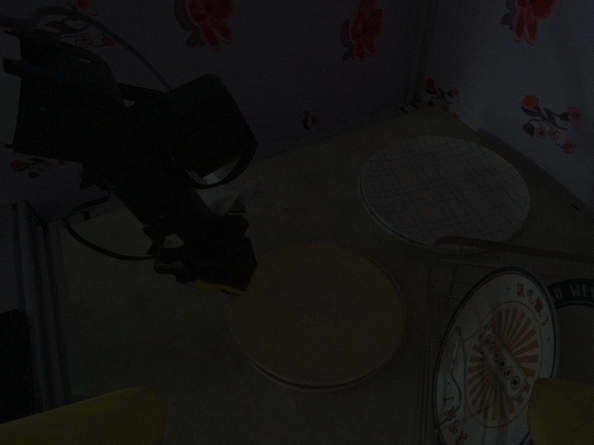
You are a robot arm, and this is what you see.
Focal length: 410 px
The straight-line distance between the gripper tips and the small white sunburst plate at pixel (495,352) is 323 millimetres.
